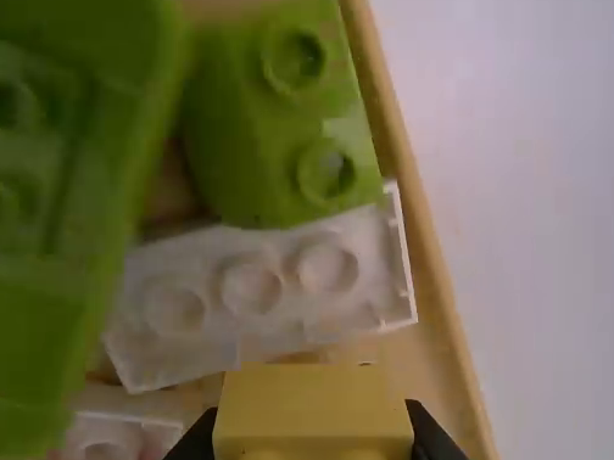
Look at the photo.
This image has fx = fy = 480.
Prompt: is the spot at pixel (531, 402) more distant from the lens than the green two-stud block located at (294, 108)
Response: Yes.

